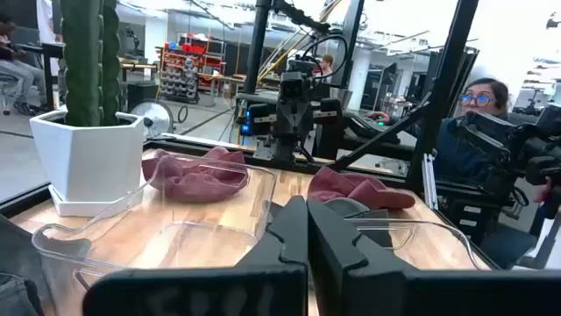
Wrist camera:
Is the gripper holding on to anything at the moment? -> Nothing, as far as I can see.
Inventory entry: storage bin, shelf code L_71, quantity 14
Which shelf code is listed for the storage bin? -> The shelf code is L_71.
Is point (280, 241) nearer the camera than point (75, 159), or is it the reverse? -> point (280, 241)
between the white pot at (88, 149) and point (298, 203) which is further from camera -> the white pot at (88, 149)
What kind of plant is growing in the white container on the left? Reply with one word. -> Cactus
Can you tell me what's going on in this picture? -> A dark gripper points at a wooden tabletop with clear plastic bins, maroon cloths and a potted plant, while robot arms and a person wearing glasses are visible in a workshop behind it.
